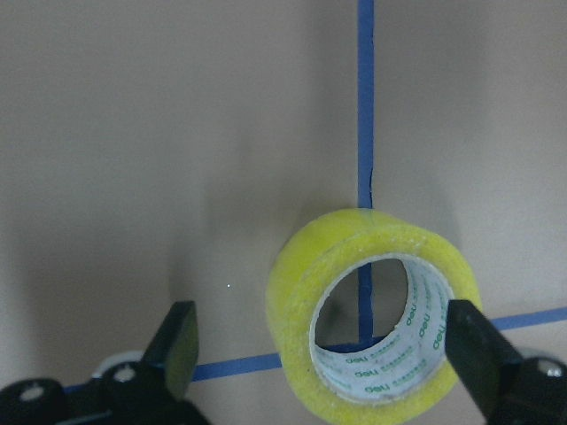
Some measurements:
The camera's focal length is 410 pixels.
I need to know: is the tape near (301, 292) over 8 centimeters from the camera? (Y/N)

Y

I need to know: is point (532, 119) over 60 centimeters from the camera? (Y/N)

N

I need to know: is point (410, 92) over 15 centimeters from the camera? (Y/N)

Y

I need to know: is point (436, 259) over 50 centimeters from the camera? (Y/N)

N

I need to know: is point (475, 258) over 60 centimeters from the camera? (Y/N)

N

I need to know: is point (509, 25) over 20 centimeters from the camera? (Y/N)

Y

